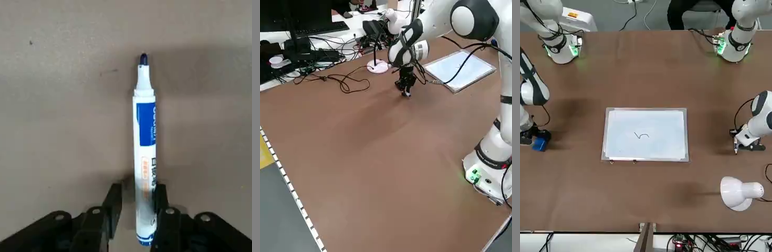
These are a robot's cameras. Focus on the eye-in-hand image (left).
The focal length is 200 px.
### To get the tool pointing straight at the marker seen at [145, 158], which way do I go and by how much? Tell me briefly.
Just 0.5 cm right and 3.4 cm up.

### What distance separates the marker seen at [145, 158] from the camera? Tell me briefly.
Its depth is about 13.5 cm.

